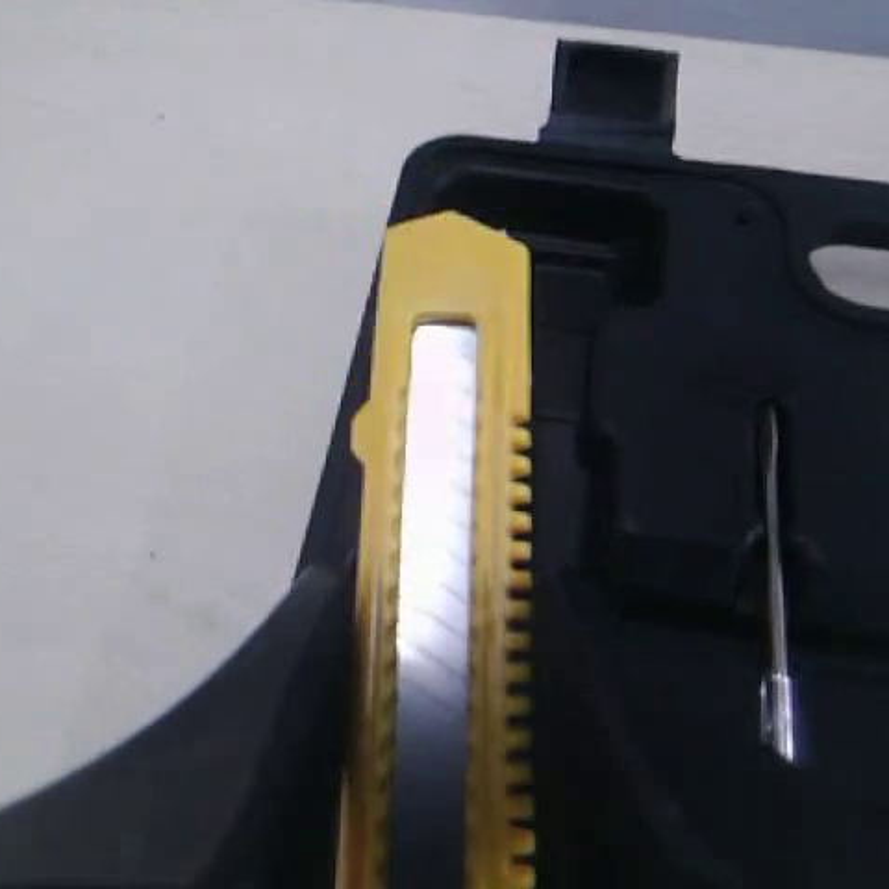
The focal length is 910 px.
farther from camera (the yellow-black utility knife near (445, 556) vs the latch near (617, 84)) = the latch
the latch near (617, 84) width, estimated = 31 mm
